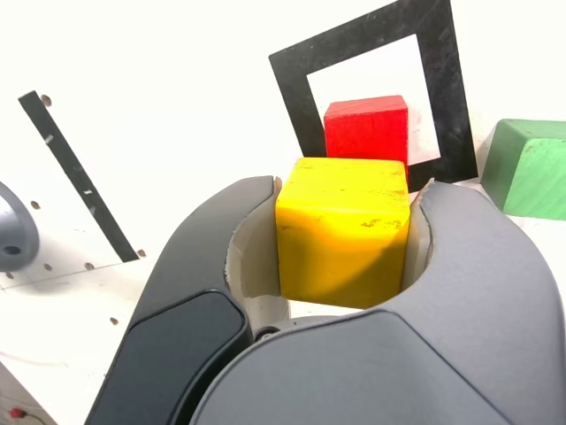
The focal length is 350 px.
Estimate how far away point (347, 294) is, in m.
0.110
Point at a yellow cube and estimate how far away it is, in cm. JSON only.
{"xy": [342, 212], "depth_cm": 9.8}
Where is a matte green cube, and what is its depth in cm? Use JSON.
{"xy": [523, 179], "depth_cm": 16.1}
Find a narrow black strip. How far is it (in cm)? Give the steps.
Position in the image: (30, 102)
Edges: (26, 94), (131, 260)
Span in the image = √((131 − 26)² + (260 − 94)²) = 196 px
Physical span ≈ 14.9 cm
Depth = focal length × physical span / span in the image = 350 × 14.9 / 196 = 26.6 cm
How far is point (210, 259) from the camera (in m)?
0.082
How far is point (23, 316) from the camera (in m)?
0.381
